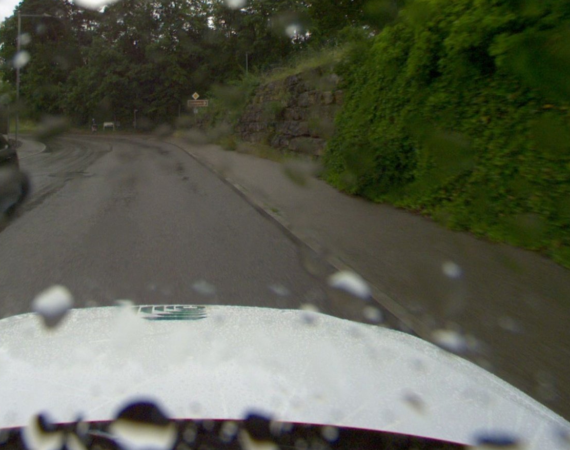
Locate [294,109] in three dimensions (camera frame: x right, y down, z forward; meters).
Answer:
(0.29, -3.85, 17.19)

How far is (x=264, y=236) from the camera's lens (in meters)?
6.94

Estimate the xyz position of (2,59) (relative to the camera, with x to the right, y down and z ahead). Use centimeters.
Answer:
(-4269, -2386, 6547)

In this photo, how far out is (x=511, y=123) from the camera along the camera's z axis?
22.8ft

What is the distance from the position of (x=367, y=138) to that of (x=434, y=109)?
5.54 ft

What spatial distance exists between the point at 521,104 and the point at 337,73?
6.65 metres

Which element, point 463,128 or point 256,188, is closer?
point 463,128

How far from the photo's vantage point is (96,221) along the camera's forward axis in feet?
24.1

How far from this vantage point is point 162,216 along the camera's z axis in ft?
26.1

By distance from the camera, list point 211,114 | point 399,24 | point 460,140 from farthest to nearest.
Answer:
point 211,114
point 399,24
point 460,140

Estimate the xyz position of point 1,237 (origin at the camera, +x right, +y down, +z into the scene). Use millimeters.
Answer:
(-3766, 246, 6149)

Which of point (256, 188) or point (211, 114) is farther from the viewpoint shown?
point (211, 114)

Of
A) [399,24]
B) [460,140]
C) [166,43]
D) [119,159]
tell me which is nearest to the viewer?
[460,140]

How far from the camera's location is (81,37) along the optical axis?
208 feet

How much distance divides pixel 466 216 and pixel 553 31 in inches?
92.0

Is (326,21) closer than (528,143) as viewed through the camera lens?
No

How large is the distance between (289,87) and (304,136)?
11.5 ft

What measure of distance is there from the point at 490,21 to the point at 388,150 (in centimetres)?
270

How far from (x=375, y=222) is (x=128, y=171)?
944cm

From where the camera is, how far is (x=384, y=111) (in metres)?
10.2

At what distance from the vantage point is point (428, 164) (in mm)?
8364

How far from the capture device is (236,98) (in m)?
28.9

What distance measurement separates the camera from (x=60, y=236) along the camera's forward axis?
6.24 meters
